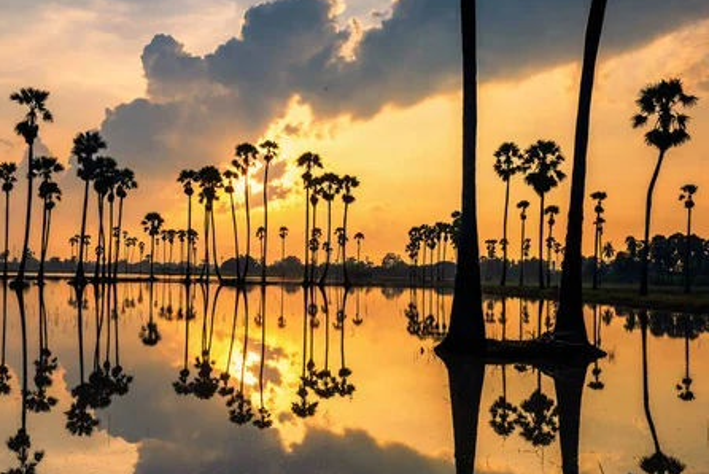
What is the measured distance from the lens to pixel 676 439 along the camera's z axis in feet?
30.9

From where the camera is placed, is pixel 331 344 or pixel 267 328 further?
pixel 267 328

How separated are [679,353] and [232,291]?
197 feet

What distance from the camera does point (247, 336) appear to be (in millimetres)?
24516

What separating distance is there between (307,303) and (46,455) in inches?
1752

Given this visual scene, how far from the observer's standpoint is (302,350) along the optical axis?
66.7ft

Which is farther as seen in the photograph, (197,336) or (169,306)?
(169,306)

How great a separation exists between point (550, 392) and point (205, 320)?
71.4 feet

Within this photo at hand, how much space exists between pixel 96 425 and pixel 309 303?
42.8 m

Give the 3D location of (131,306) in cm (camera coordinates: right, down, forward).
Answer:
(-1531, 476, 4156)

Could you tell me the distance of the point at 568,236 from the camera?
67.4 ft

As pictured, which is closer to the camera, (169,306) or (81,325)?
(81,325)

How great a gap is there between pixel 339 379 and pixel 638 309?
3813 cm

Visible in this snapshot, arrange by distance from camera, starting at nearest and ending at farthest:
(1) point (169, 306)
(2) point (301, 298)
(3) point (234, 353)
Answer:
(3) point (234, 353)
(1) point (169, 306)
(2) point (301, 298)

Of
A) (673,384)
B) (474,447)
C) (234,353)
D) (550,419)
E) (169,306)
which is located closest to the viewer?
(474,447)

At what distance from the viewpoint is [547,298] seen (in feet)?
209

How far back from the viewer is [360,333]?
26.7m

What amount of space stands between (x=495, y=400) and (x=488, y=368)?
4.37m

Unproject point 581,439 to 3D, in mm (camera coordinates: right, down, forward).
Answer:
(3381, 3038, 9211)

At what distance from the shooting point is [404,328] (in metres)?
29.6

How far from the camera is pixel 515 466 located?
25.5 ft

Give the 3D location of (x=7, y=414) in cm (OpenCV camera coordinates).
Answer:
(-591, 302, 1018)

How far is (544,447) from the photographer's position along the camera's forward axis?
8.70 meters
